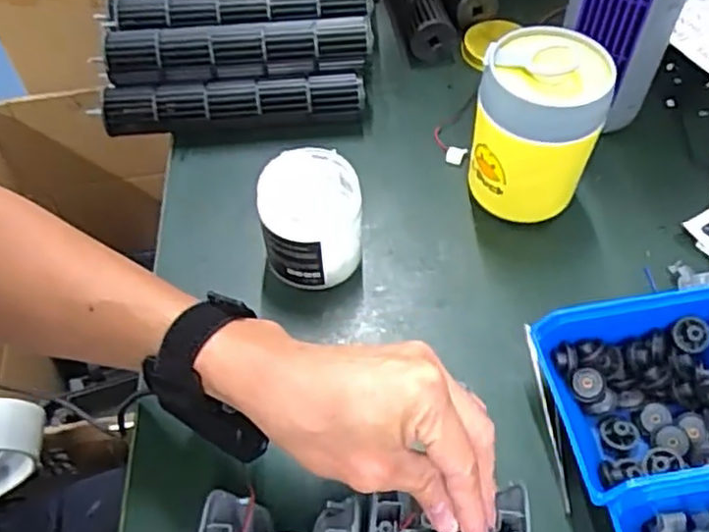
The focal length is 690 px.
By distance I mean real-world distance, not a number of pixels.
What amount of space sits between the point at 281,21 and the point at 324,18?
0.127 feet

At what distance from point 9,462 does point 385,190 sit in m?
0.43

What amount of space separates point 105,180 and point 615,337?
35.43 inches

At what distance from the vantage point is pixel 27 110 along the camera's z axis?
99.6 cm

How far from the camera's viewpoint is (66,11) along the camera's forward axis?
4.239 ft

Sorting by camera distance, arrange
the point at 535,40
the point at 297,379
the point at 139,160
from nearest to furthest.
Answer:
the point at 297,379, the point at 535,40, the point at 139,160

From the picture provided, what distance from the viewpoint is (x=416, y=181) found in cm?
60.6

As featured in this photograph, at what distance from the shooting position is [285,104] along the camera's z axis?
0.62m

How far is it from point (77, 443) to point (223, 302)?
1.378 ft

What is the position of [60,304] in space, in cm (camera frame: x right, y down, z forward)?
(-15.8, 2.1, 37.2)

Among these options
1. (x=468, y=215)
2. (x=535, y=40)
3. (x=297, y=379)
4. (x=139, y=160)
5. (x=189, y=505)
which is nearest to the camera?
(x=297, y=379)

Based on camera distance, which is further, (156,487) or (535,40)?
(535,40)

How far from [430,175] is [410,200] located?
3.4cm

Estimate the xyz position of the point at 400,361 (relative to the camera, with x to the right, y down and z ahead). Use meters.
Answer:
(0.023, 0.048, 0.344)

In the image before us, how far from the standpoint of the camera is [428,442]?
13.22 inches

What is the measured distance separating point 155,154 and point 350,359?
871 millimetres

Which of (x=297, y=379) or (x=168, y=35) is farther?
(x=168, y=35)

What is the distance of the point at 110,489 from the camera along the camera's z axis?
575 millimetres

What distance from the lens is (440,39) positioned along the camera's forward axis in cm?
67.6

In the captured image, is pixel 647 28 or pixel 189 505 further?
pixel 647 28

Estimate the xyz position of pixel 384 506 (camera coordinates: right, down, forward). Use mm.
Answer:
(16, 132, 378)

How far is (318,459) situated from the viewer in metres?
0.35

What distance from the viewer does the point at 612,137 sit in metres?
0.62
